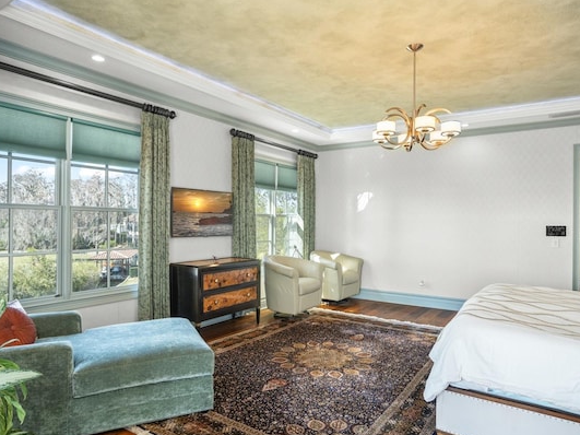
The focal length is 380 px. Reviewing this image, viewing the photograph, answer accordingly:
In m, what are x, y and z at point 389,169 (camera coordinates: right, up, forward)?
(1.68, 0.80, 6.36)

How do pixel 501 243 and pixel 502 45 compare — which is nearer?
pixel 502 45

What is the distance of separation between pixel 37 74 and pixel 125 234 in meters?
1.66

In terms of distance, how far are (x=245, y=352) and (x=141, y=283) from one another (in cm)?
130

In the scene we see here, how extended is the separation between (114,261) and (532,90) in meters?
5.00

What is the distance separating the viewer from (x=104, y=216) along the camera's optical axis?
395 cm

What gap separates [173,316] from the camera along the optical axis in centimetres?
433

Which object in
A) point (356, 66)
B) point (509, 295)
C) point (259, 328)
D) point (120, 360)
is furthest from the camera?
point (259, 328)

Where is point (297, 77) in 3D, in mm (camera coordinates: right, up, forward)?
(84, 1481, 4024)

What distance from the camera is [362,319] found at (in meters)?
5.09

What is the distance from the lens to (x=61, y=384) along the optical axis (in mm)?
2230

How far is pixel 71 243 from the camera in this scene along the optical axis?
366 cm

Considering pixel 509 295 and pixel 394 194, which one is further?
pixel 394 194

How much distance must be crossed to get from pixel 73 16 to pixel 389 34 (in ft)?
7.92

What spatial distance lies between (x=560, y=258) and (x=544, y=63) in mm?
2789

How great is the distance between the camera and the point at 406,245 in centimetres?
617

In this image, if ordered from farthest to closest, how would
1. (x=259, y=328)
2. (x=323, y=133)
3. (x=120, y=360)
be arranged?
(x=323, y=133) → (x=259, y=328) → (x=120, y=360)

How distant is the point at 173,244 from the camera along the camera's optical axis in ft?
14.7

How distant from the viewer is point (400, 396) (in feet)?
9.36

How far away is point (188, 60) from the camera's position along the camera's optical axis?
3659 mm

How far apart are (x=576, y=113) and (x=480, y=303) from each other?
3422 mm

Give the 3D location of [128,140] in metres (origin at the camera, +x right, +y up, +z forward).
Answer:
(-1.71, 0.81, 4.09)
